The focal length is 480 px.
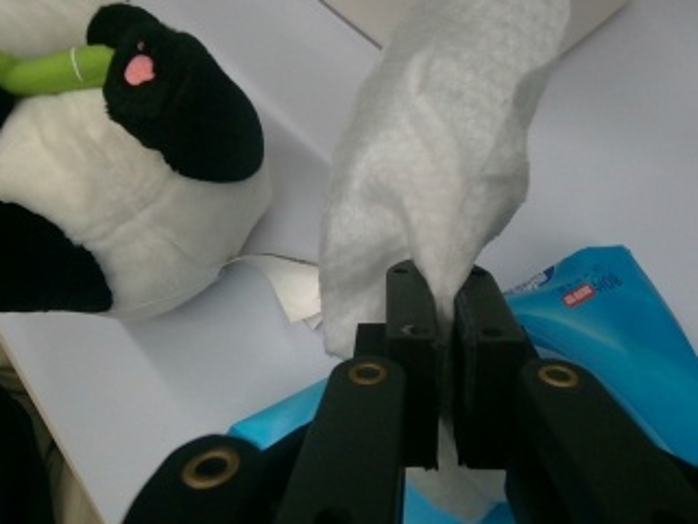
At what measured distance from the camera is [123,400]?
0.28 metres

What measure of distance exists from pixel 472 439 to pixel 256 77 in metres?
0.34

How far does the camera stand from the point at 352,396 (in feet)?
0.21

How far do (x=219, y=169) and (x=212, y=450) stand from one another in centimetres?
19.3

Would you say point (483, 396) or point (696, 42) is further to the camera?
point (696, 42)

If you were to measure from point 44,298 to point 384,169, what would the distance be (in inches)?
7.08

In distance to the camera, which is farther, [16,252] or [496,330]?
[16,252]

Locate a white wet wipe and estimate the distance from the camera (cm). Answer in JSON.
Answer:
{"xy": [439, 153], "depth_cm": 9.9}

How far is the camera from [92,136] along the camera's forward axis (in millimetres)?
220

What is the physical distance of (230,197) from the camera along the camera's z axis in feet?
0.82

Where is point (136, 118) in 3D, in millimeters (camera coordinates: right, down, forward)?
(-85, -57, 197)

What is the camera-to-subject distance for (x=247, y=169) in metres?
0.25

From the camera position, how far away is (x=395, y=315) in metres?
0.08

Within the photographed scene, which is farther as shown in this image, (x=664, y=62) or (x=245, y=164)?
(x=664, y=62)

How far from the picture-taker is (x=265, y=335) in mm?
274

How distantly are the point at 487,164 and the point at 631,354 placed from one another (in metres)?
0.11

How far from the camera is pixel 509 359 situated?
7.3cm

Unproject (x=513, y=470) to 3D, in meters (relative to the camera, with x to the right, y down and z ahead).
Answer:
(0.026, 0.033, 0.072)
